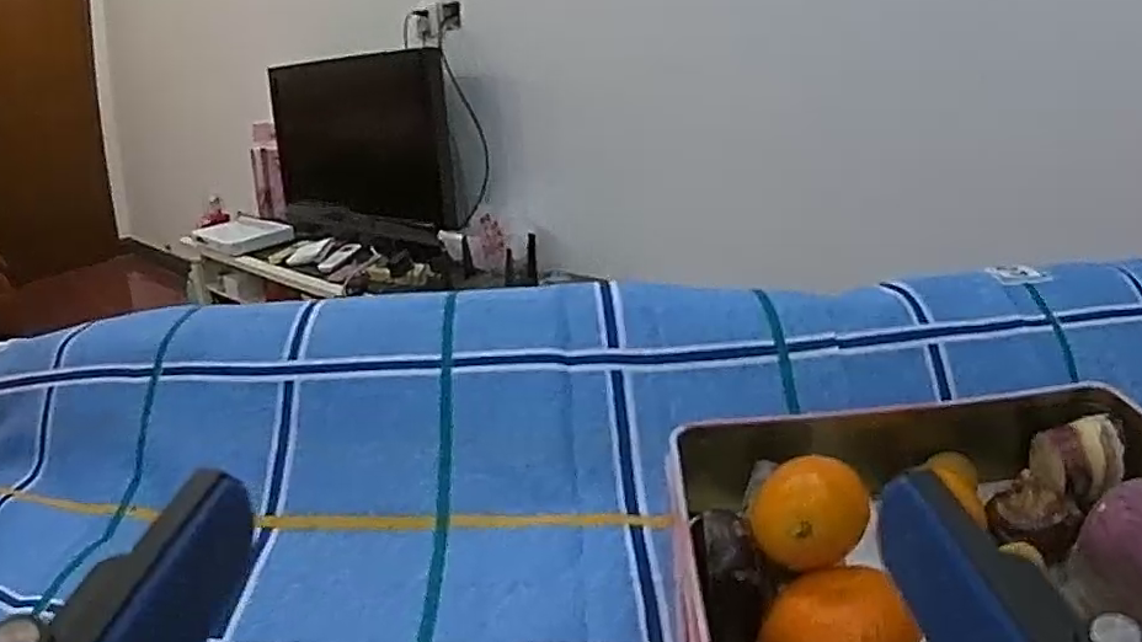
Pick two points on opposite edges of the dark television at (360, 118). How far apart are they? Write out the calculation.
True span ~ 42.7 cm
Endpoints: (352, 56), (373, 215)
Apparent span = sqrt((373 - 352)**2 + (215 - 56)**2) = 160 px
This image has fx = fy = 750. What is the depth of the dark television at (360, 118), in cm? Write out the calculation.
Distance = focal length * true span / apparent span = 750 * 42.7 / 160 = 200.2 cm
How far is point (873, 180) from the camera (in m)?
1.241
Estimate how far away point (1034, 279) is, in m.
0.355
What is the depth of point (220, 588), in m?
0.091
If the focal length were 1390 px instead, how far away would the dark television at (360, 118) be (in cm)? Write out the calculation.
Distance = focal length * true span / apparent span = 1390 * 42.7 / 160 = 371.0 cm
